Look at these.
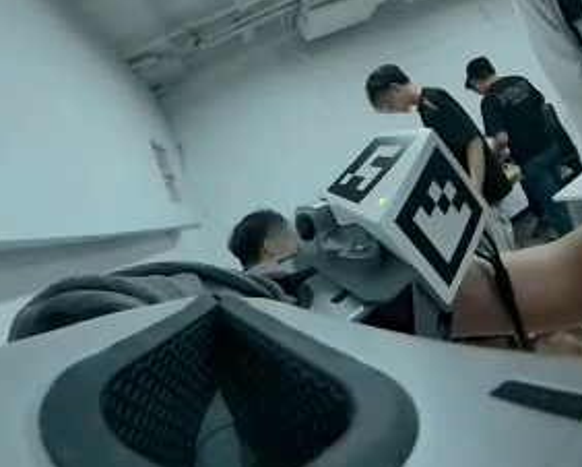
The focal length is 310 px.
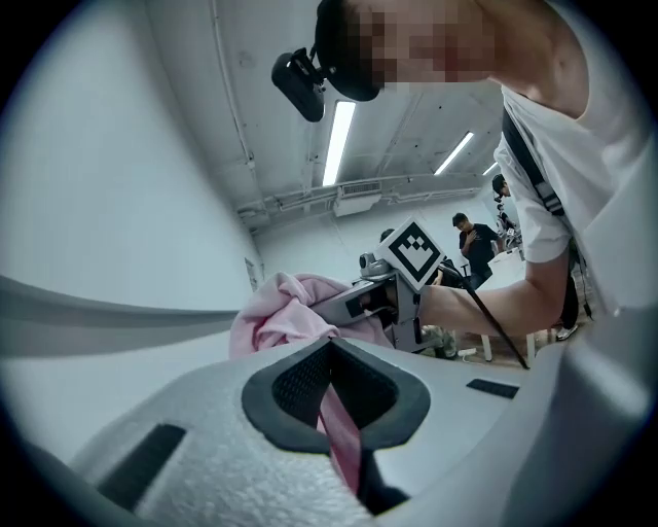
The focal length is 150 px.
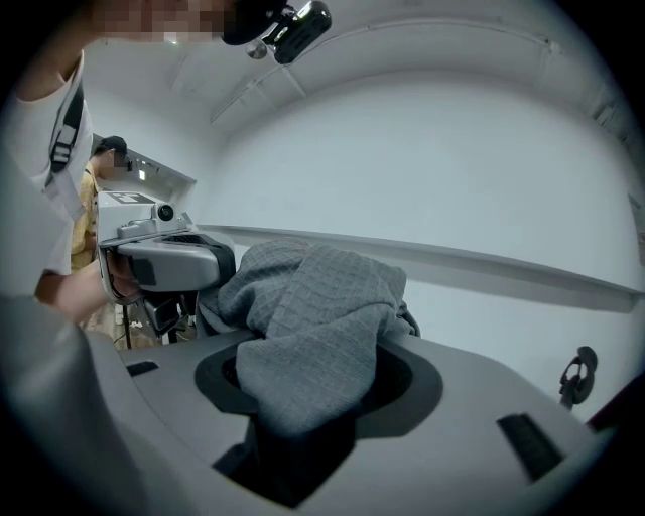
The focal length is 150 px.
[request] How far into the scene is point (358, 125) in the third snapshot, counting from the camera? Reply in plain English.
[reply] Point (358, 125) in the third snapshot lies at roughly 0.80 metres from the camera.
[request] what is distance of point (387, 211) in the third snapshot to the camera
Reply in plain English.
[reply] The range from the camera to point (387, 211) in the third snapshot is 0.64 metres.
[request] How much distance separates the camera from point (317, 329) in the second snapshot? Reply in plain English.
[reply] Measured from the camera, point (317, 329) in the second snapshot is 0.13 metres away.
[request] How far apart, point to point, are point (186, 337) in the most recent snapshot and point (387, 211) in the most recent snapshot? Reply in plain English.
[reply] The straight-line distance between point (186, 337) in the most recent snapshot and point (387, 211) in the most recent snapshot is 2.47 metres.
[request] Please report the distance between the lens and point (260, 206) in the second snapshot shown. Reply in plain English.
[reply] The distance between the lens and point (260, 206) in the second snapshot shown is 2.26 metres.
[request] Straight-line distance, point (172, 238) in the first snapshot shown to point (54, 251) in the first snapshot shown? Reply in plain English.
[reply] The distance from point (172, 238) in the first snapshot shown to point (54, 251) in the first snapshot shown is 1.36 metres.
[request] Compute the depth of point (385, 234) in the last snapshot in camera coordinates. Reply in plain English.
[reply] Measured from the camera, point (385, 234) in the last snapshot is 0.63 metres away.
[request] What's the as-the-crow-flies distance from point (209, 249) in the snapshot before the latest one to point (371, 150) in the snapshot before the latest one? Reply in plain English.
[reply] The estimated distance from point (371, 150) in the snapshot before the latest one to point (209, 249) in the snapshot before the latest one is 2.71 metres.
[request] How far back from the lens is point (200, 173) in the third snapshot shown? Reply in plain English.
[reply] The z-distance from the camera to point (200, 173) in the third snapshot shown is 1.78 metres.
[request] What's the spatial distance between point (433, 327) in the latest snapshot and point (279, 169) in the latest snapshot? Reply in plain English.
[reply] The Euclidean distance from point (433, 327) in the latest snapshot to point (279, 169) in the latest snapshot measures 1.40 metres.
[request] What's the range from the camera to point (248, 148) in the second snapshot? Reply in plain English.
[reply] The distance from the camera to point (248, 148) in the second snapshot is 1.27 metres.
